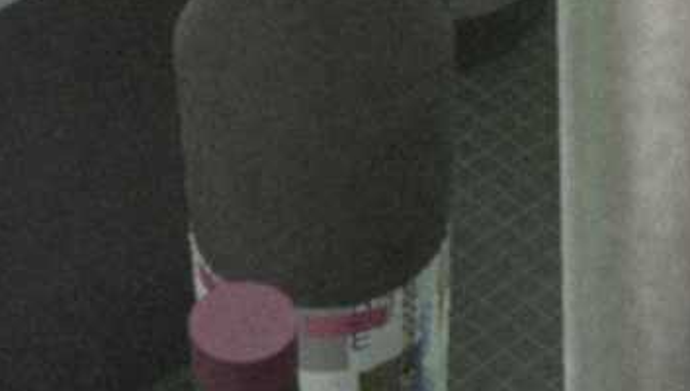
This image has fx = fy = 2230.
Prompt: is point (341, 92) more distant from the lens than point (644, 182)
Write 1 for yes and 0 for no.
Response: 1

Prompt: Does point (685, 202) appear closer to the camera than point (258, 376) in this picture? Write 1 for yes and 0 for no.
Response: 1

Prompt: Give the depth of point (669, 73) relative to the camera. Reply in plain English.
Response: Somewhere near 398 mm.

Prompt: Point (550, 149) vs point (171, 67): is the first one nearer the camera? Write 1 for yes and 0 for no.
Response: 0

